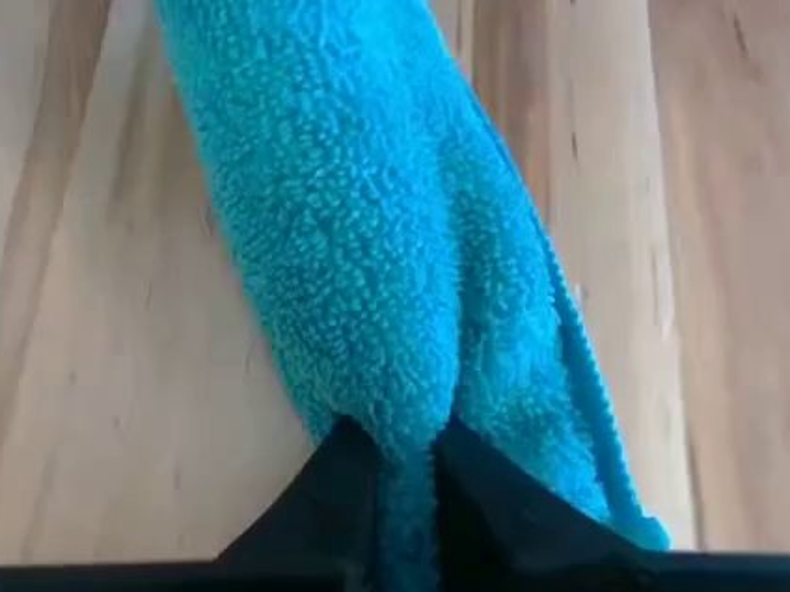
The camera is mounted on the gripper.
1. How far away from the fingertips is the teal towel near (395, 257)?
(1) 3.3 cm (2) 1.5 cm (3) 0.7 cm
1
